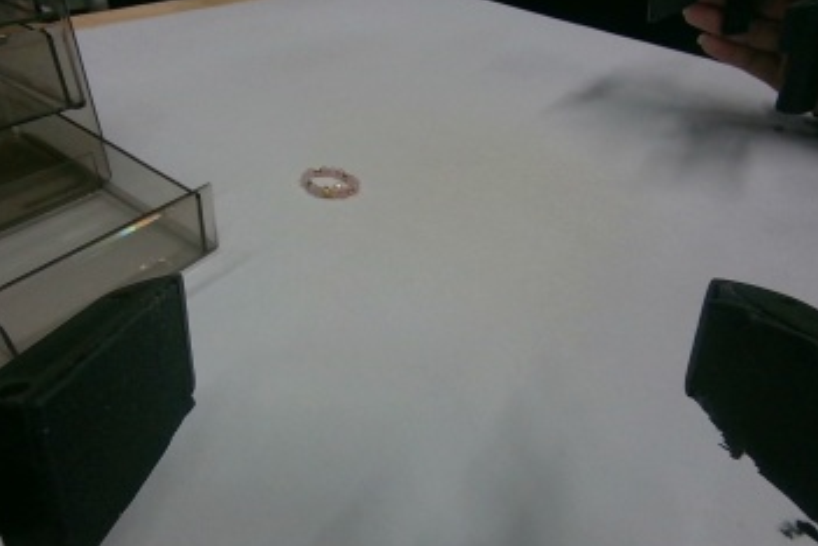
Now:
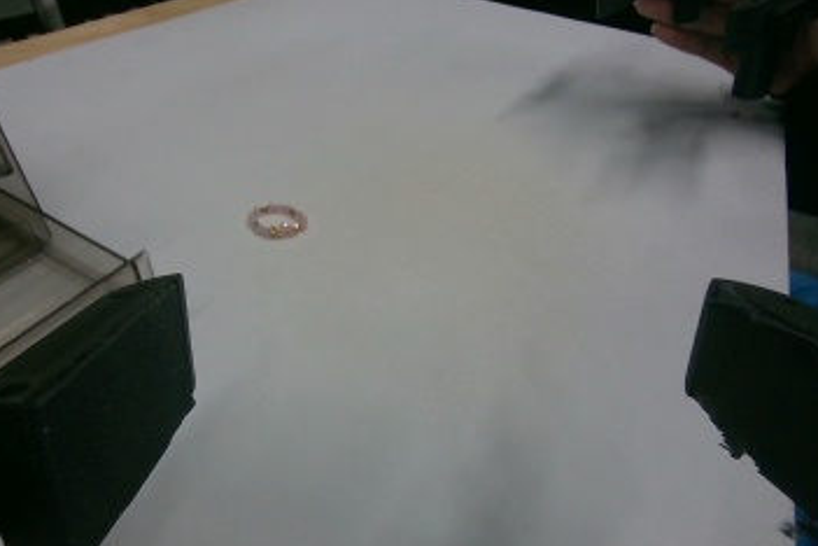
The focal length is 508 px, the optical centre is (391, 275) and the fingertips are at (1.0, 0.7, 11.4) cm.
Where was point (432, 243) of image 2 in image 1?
[478, 216]
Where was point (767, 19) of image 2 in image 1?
out of view
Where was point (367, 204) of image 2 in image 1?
[415, 175]
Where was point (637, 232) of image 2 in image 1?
[681, 223]
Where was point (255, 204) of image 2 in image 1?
[309, 166]
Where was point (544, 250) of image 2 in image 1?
[587, 232]
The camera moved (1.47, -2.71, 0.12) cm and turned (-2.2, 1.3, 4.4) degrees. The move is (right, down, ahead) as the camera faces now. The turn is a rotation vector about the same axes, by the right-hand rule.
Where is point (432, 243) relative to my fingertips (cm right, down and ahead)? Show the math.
Match in image 1: (478, 216)
Lens distortion: small
Without the rotation = (478, 216) rotated by (2.2, -1.3, -4.4) degrees = (461, 190)
Disparity in y = 190 - 243 = -53 px
Pixels from centre = 190 - 275 = -85 px
Depth = (focal length * move down - pixels from centre * move ahead) / disparity = (508 * (-2.71) - (-85) * 0.12) / (-53) = (-1376.68 - (-10.2)) / (-53) = -1366.48 / (-53) = 25.8 cm
Right of the camera = (x - centre x) * depth / focal length = (432 - 391) * 25.8 / 508 = 2.1 cm
Down from the camera = (y - centre y) * depth / focal length = (243 - 275) * 25.8 / 508 = -1.6 cm
Offset = (right, down, depth) - fingertips = (2.1, -1.6, 25.8) - (1.0, 0.7, 11.4) = (1.1, -2.3, 14.4) cm
Between the fingers? no
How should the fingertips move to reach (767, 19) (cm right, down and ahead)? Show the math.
Match in image 1: out of view, so can't triangulate
Depth ≈ 25.3 cm
Right of the camera ≈ 19.0 cm
Down from the camera ≈ -12.9 cm
Offset = (right, down, depth) - fingertips = (19.0, -12.9, 25.3) - (1.0, 0.7, 11.4) = (18.0, -13.6, 13.9) cm
Between the fingers? no
